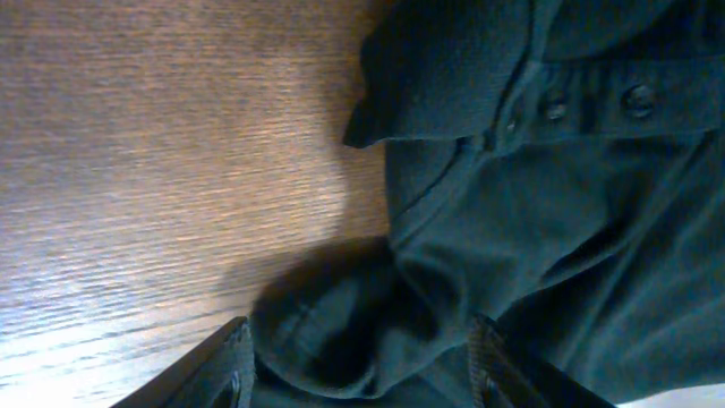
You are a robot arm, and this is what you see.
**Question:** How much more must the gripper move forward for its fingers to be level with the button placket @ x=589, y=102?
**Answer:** 0.069 m.

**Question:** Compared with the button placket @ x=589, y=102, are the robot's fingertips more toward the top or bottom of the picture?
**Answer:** Bottom.

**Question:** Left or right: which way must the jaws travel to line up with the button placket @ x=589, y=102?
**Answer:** Right.

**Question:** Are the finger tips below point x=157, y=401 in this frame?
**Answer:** No.

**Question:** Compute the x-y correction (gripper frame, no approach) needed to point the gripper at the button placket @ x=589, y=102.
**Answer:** Right: 0.086 m; up: 0.046 m.

